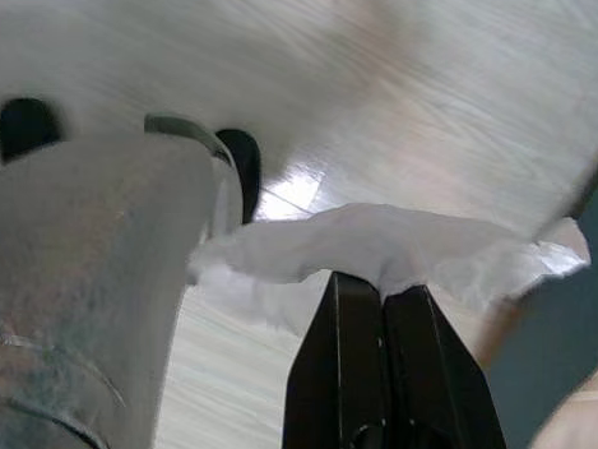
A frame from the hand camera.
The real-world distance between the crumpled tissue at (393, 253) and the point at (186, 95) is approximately 51cm.
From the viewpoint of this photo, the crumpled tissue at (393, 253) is 10cm away.
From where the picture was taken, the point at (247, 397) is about 69cm away.
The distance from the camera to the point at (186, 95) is 57cm.
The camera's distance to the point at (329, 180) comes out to 59cm.
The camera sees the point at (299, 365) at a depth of 8cm.
